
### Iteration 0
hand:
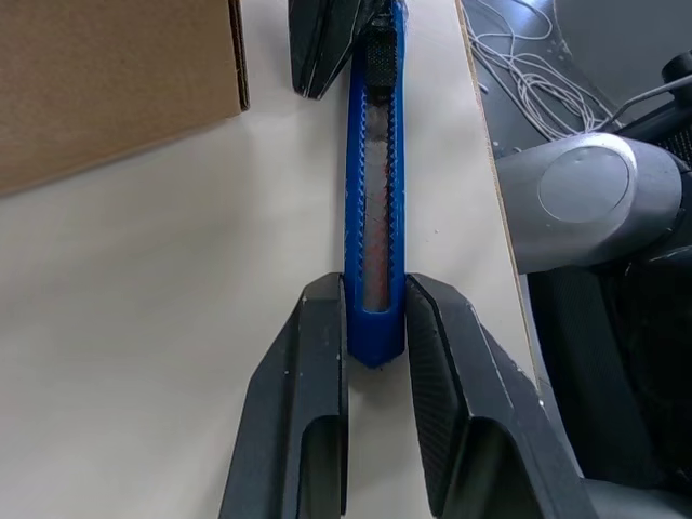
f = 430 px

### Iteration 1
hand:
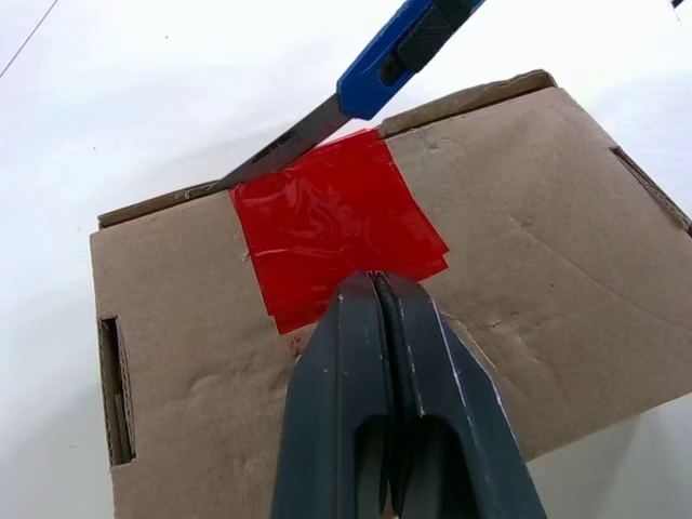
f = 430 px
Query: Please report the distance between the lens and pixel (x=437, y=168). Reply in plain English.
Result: About 5.2 inches from the camera.
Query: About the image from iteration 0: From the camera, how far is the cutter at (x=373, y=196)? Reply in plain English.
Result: 4.6 inches or so.
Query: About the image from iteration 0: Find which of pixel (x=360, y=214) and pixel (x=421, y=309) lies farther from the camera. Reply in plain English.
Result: Pixel (x=360, y=214) is farther.
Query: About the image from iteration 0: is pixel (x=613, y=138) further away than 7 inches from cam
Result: Yep.
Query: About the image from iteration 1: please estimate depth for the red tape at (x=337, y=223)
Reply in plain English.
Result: 4.8 inches from the camera.
